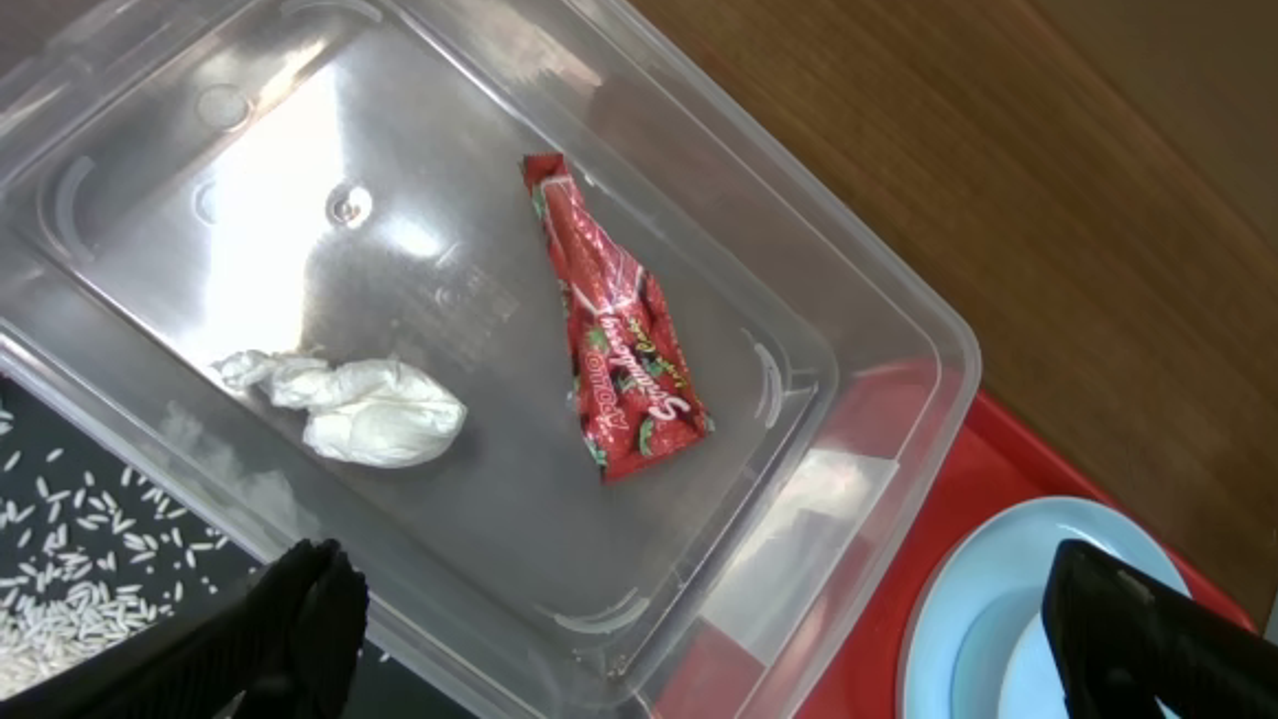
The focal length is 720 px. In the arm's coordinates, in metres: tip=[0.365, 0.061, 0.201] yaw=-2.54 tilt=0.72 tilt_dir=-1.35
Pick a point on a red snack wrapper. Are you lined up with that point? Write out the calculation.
Red snack wrapper: at (643, 412)
Where the gripper would land if lowered vertically: (541, 507)
Offset right in the picture ~ 0.038 m
Offset up in the picture ~ 0.038 m
Picture right, in the arm's axes = (cos(yaw), sin(yaw)) = (cos(-2.54), sin(-2.54)) = (-0.824, -0.566)
Picture up, in the arm's axes = (-sin(yaw), cos(yaw)) = (0.566, -0.824)
Move = offset right * picture right + offset up * picture up = 0.038 * (-0.824, -0.566) + 0.038 * (0.566, -0.824) = (-0.010, -0.053) m
Goal = tip + move = (0.365, 0.061) + (-0.010, -0.053) = (0.355, 0.008) m
Distance to move = sqrt((-0.010)**2 + (-0.053)**2) = 0.054 m
Lined up (within 0.02 m)? 0.054 >= 0.02, so no
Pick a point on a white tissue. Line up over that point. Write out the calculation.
White tissue: at (383, 414)
Where the gripper would land if lowered vertically: (541, 507)
Offset right in the picture ~ -0.059 m
Offset up in the picture ~ 0.032 m
Picture right, in the arm's axes = (cos(yaw), sin(yaw)) = (cos(-2.54), sin(-2.54)) = (-0.824, -0.566)
Picture up, in the arm's axes = (-sin(yaw), cos(yaw)) = (0.566, -0.824)
Move = offset right * picture right + offset up * picture up = -0.059 * (-0.824, -0.566) + 0.032 * (0.566, -0.824) = (0.067, 0.007) m
Goal = tip + move = (0.365, 0.061) + (0.067, 0.007) = (0.432, 0.068) m
Distance to move = sqrt(0.067**2 + 0.007**2) = 0.067 m
Lined up before moving (within 0.02 m)? 0.067 >= 0.02, so no
